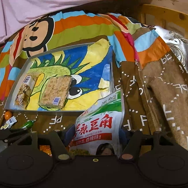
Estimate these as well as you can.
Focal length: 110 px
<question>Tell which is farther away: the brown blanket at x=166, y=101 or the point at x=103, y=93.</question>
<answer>The point at x=103, y=93, I'd say.</answer>
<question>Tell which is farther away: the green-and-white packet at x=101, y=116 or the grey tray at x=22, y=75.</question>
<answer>The grey tray, I'd say.</answer>
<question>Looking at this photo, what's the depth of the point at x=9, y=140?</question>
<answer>Somewhere near 13.7 centimeters.</answer>
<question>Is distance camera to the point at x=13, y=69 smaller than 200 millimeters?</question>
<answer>No</answer>
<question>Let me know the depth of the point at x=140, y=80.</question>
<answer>Maybe 22.3 centimeters.</answer>
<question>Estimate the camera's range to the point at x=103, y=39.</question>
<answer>Depth: 32.9 centimeters.</answer>
